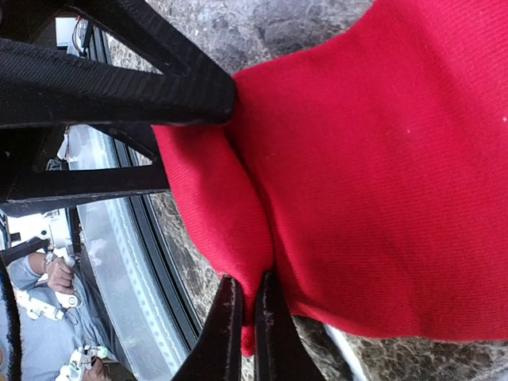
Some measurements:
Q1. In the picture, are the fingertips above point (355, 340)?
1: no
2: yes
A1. 2: yes

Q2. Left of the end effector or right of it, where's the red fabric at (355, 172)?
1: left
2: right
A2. 2: right

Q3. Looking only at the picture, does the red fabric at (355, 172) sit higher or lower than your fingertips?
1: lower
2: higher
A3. 2: higher

